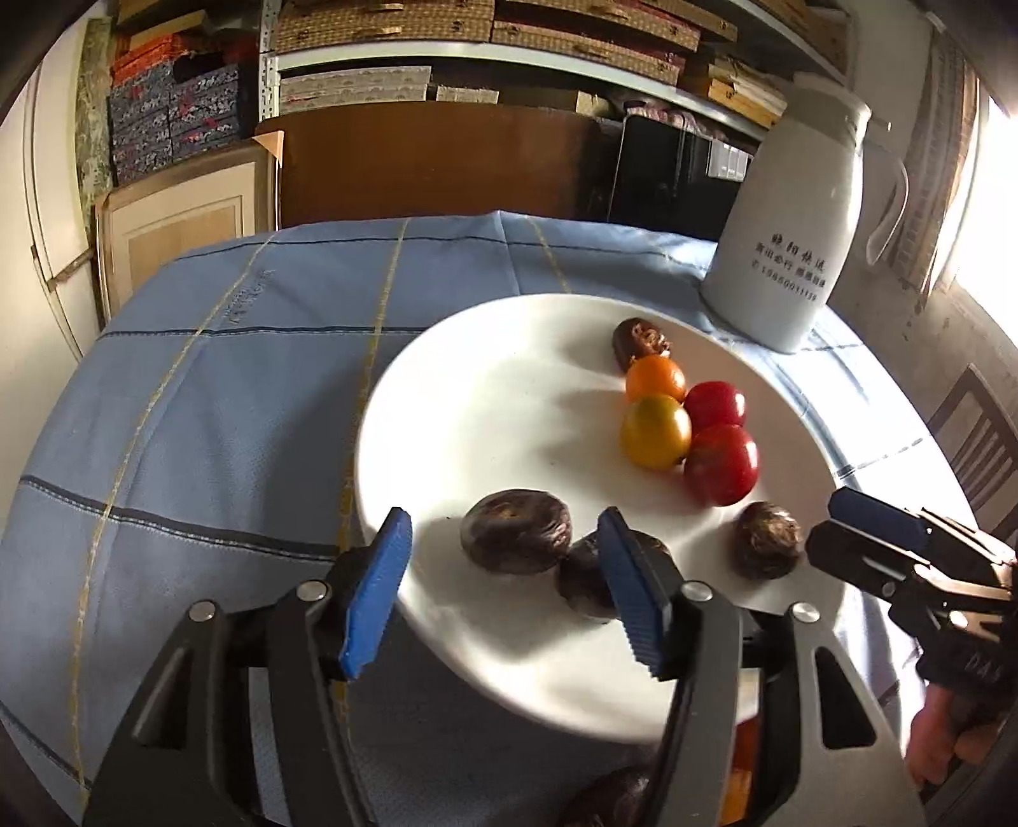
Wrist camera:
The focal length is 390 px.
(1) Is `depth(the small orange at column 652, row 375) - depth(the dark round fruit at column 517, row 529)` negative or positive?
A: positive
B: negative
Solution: A
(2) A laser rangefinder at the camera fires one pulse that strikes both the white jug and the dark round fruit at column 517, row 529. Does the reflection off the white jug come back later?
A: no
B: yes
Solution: B
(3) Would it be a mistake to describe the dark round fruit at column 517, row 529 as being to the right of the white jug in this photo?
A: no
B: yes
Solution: B
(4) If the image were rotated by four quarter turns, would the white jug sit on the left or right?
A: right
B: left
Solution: A
